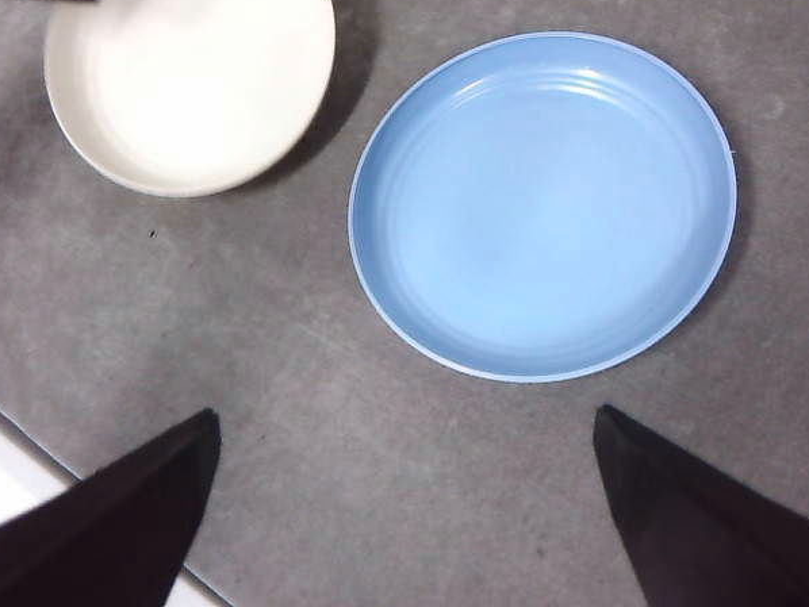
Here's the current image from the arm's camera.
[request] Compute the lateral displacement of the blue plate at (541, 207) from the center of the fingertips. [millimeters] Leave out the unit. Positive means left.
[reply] -75
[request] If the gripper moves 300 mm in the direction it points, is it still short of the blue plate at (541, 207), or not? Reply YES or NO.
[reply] NO
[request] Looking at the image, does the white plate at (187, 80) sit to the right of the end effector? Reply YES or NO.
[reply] NO
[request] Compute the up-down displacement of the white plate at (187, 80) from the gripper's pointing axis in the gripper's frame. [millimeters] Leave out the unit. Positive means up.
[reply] +48
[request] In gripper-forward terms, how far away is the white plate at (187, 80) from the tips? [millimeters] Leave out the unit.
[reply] 342
